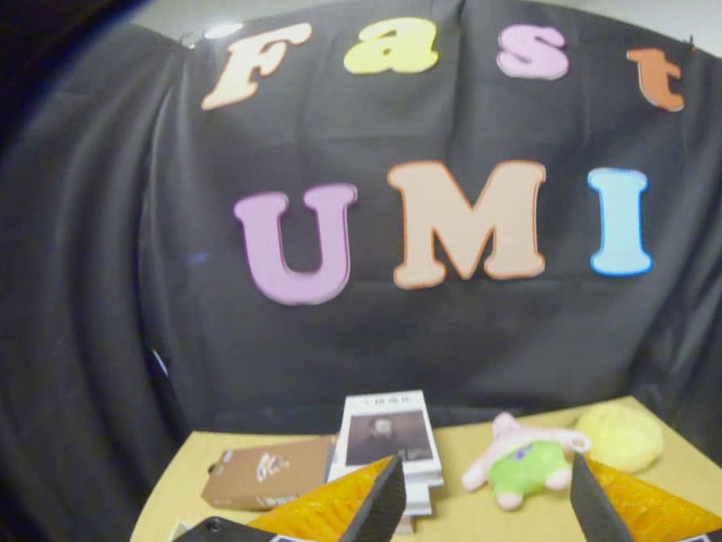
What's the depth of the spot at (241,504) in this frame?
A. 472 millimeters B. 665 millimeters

A.

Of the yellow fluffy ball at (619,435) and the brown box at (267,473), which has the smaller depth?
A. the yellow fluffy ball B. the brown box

A.

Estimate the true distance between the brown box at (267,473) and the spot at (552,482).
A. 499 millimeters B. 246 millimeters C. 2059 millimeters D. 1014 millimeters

A.

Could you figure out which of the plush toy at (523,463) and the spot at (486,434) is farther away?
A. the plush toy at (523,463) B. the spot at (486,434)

B.

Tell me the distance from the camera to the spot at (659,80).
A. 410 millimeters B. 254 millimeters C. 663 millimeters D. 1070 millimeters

C.

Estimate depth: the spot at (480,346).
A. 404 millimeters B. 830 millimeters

B.

